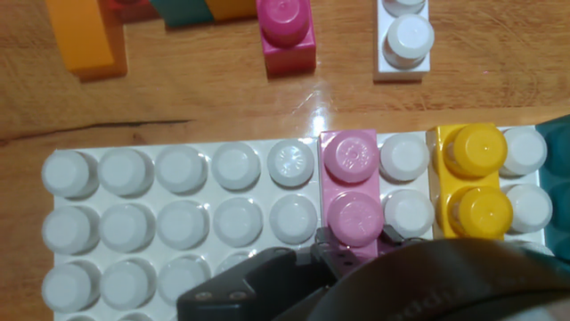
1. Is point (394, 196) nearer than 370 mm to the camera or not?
Yes.
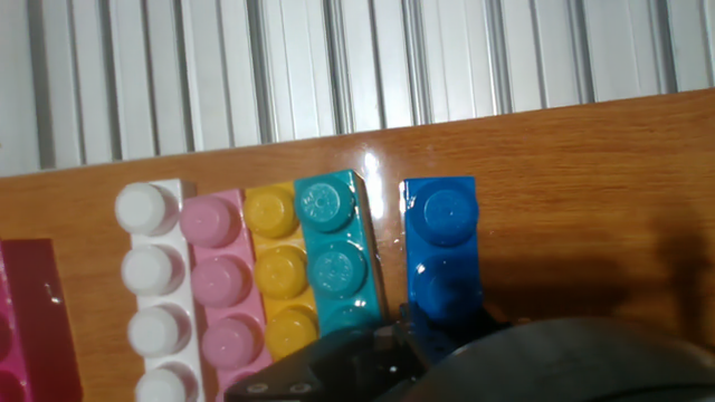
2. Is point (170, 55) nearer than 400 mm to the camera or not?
Yes.
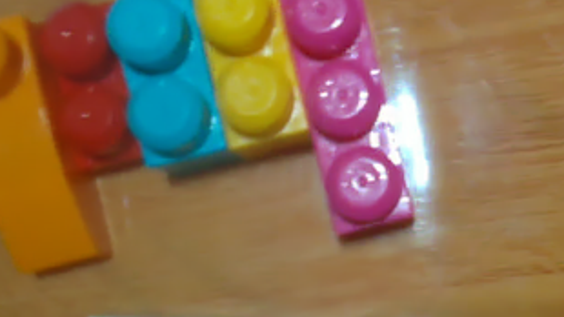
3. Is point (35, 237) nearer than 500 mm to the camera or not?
Yes.
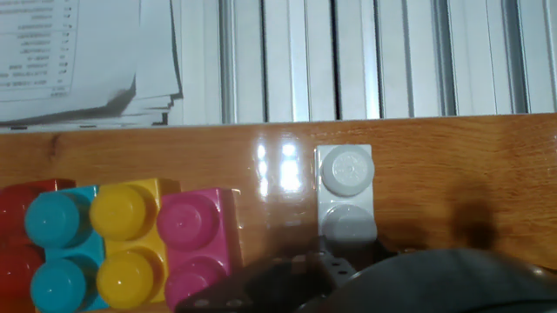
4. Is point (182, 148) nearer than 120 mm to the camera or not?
No.
